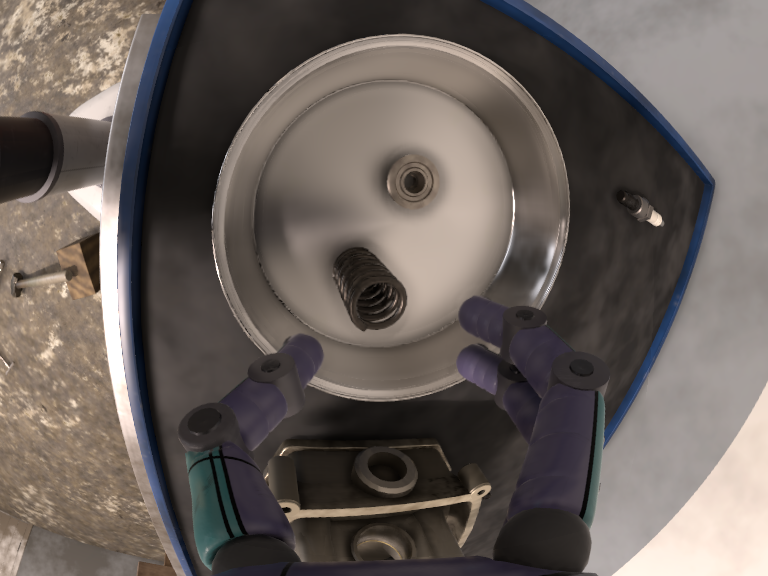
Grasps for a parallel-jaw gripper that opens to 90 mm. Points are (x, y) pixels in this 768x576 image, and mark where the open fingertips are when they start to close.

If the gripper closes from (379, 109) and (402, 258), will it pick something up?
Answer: No

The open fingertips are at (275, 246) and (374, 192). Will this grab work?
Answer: No

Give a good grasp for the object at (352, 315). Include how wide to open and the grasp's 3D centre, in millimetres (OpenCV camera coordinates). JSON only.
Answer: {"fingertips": [[316, 304], [404, 247]], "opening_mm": 44, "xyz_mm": [-10, -5, 142]}

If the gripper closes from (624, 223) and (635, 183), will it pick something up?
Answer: Yes

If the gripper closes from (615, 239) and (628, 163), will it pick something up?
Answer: Yes

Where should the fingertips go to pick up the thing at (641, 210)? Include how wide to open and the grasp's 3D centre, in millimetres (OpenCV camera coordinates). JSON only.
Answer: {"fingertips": [[621, 228], [633, 178]], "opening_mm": 39, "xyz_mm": [178, -62, 201]}

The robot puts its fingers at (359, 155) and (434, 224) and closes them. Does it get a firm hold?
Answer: Yes

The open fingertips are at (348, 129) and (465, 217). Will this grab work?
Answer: Yes

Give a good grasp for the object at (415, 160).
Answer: [[361, 172], [451, 182]]

